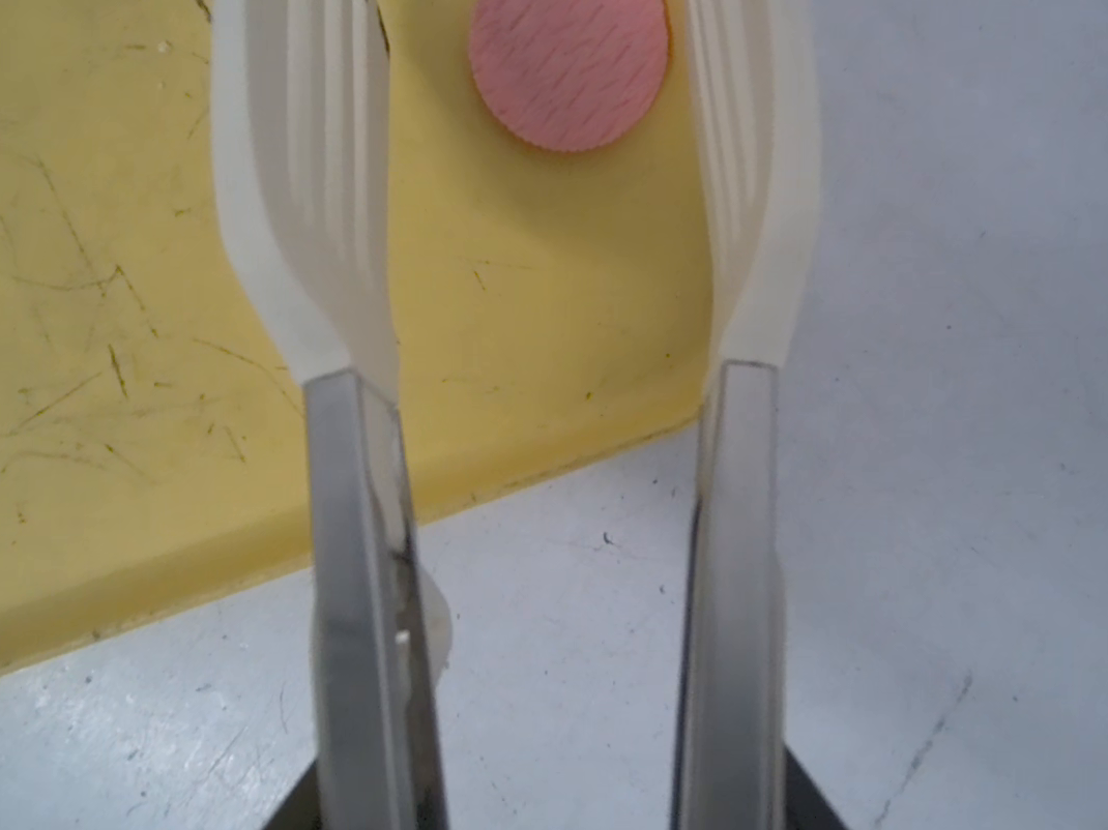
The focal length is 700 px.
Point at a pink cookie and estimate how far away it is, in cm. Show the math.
Position in the image: (571, 32)
Endpoints: (469, 42), (668, 42)
Span in pixels = 668 - 469 = 199 px
Real span: about 4.2 cm
Depth = focal length * real span / span in pixels = 700 * 4.2 / 199 = 14.8 cm
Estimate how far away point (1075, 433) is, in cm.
16.7
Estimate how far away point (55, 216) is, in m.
0.146
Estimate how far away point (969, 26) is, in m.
0.162
